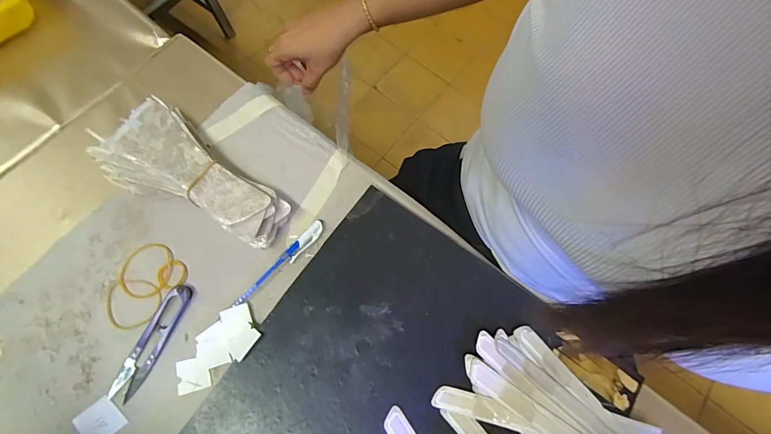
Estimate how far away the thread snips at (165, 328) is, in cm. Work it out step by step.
Endpoints: (191, 286), (121, 403)
Real size ≈ 11.9 cm
Size in pixels = √((191 - 121)² + (403 - 286)²) = 136 px
Focal length ≈ 370 px
Depth = focal length · real size / size in pixels = 370 · 11.9 / 136 = 32.4 cm
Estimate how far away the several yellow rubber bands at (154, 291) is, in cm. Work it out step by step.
Endpoints: (172, 251), (108, 320)
Real size ≈ 8.7 cm
Size in pixels = √((172 - 108)² + (320 - 251)²) = 94 px
Depth = focal length · real size / size in pixels = 370 · 8.7 / 94 = 34.2 cm
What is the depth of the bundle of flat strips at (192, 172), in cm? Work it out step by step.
Endpoints: (88, 129), (276, 235)
Real size ≈ 20.4 cm
Size in pixels = √((276 - 88)² + (235 - 129)²) = 216 px
Depth = focal length · real size / size in pixels = 370 · 20.4 / 216 = 34.9 cm
